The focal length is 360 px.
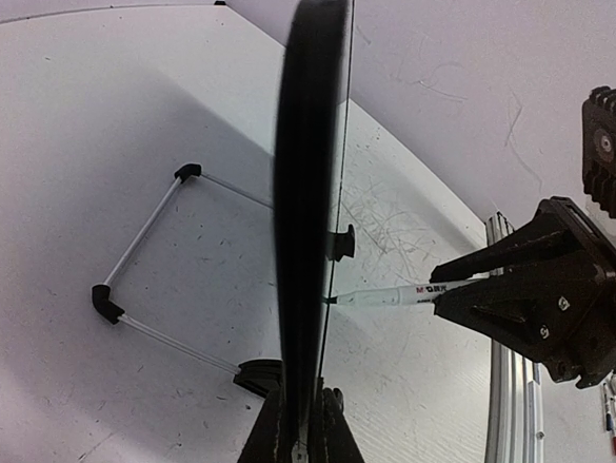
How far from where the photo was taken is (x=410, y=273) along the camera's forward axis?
40.1cm

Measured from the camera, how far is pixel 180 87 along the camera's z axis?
38.0 cm

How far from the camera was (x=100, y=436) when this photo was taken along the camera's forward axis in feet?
0.486

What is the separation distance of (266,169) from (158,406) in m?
0.260

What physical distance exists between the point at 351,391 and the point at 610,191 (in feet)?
0.723

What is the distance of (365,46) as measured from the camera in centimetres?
62.9

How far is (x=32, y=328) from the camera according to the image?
0.519 feet

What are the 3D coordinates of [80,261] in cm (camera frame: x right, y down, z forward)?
(-14.8, 2.0, 20.1)

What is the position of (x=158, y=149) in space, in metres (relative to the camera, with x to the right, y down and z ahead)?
(-0.137, -0.074, 0.302)

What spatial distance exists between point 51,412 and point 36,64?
33.0 centimetres

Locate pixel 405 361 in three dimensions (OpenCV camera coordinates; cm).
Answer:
(9.0, 12.0, 30.9)

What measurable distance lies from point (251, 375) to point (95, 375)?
0.318ft

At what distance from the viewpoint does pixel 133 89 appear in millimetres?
331

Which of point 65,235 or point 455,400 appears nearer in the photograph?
point 65,235

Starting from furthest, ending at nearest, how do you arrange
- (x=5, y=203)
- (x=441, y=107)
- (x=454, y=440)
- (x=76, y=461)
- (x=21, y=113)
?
(x=441, y=107), (x=454, y=440), (x=21, y=113), (x=5, y=203), (x=76, y=461)

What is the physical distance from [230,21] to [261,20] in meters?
0.107

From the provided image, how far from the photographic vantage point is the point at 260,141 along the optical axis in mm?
398

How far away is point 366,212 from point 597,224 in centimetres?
29.1

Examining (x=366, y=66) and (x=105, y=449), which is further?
(x=366, y=66)

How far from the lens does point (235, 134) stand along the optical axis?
380 mm

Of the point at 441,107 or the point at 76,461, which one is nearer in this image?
the point at 76,461

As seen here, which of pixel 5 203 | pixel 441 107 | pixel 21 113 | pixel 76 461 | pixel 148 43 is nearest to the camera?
pixel 76 461

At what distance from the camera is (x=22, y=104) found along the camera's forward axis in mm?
235
